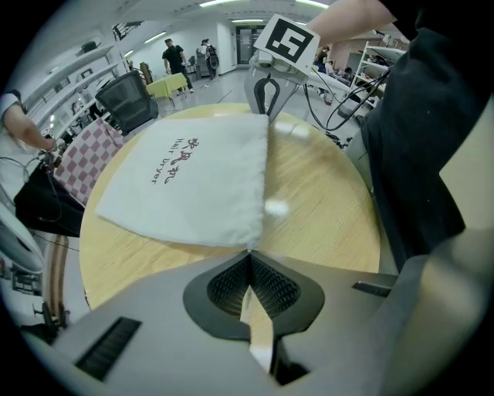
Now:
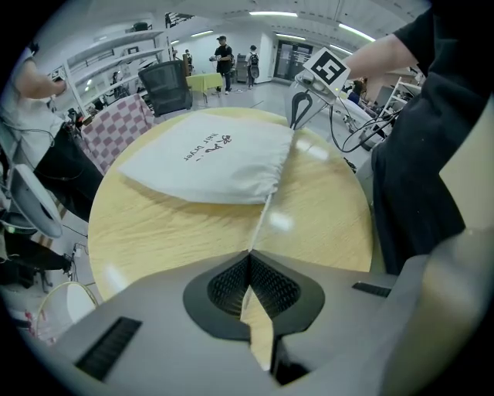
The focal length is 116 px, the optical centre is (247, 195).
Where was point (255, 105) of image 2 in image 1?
[223, 98]
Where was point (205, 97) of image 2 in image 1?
[171, 100]
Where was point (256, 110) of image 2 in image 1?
[222, 104]
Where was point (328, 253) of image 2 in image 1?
[334, 262]
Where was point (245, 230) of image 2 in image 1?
hidden
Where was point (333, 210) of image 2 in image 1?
[333, 208]
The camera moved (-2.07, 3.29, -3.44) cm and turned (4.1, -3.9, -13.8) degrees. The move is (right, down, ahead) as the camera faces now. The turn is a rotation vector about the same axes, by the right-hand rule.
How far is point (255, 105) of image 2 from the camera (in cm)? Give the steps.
Match in image 1: (223, 98)
Lens distortion: too large to triangulate
Depth by eye ≈ 247.2 cm
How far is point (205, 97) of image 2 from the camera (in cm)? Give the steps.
Match in image 1: (171, 100)
Lens distortion: too large to triangulate
Depth by eye ≈ 266.8 cm
